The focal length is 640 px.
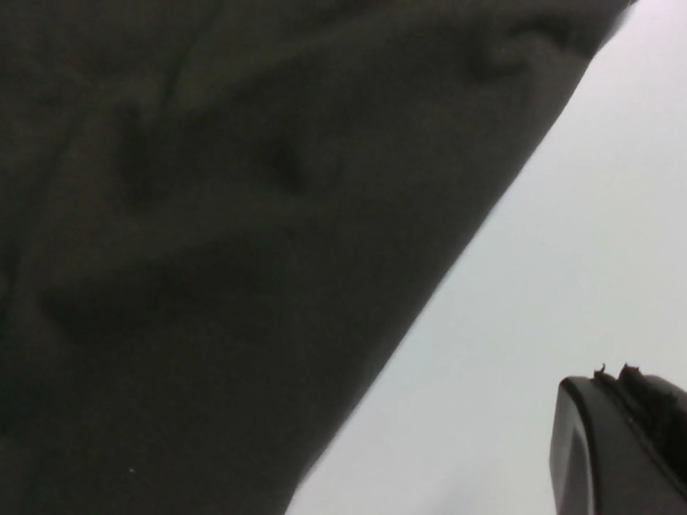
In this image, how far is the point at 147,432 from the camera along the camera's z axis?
0.233m

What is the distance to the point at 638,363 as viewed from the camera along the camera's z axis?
0.850ft

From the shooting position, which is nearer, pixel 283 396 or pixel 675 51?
pixel 283 396

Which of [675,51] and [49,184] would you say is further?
[675,51]

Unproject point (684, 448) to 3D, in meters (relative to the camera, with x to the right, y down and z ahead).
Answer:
(0.049, 0.027, 0.091)

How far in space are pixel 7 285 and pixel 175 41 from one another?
0.114m

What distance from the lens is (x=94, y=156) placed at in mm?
249

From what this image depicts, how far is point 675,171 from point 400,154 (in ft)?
0.397

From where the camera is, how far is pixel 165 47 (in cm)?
26.3

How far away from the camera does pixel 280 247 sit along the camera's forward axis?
0.247m

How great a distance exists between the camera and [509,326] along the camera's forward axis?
25.8cm

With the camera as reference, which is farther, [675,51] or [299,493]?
[675,51]

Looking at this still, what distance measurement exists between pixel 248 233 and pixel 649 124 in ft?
0.583

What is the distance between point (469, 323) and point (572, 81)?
0.114m

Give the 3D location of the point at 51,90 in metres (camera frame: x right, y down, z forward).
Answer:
(-0.112, -0.065, 0.256)

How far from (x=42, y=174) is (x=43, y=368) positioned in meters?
0.072

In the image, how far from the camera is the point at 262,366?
240mm

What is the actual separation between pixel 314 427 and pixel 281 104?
125 millimetres

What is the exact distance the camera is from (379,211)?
25.3cm

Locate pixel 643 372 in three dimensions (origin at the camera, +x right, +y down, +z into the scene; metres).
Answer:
(0.122, 0.047, 0.259)

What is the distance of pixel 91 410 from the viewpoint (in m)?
0.233
